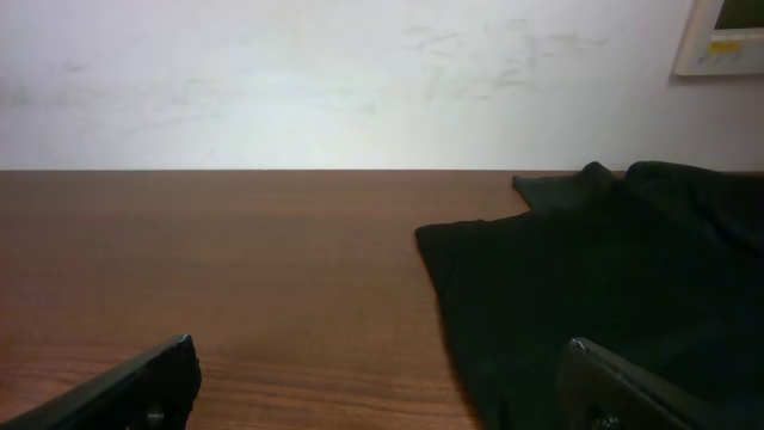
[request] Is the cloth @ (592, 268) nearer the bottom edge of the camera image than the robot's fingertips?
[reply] no
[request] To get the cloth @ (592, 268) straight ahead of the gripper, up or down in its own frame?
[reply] down
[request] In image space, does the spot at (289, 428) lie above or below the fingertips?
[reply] below
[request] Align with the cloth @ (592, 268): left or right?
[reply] right
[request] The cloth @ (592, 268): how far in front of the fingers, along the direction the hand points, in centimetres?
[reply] 25.7 cm
